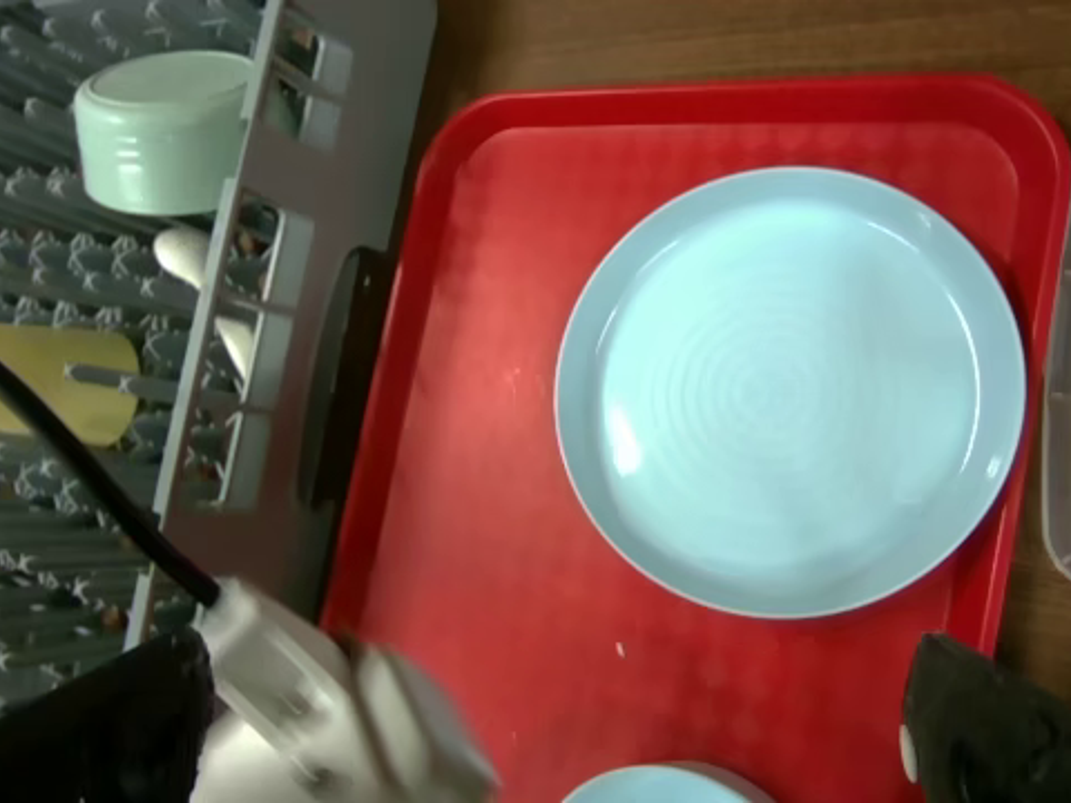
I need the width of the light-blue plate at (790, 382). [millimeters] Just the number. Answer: 186
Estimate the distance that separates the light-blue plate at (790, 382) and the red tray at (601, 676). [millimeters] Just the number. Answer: 156
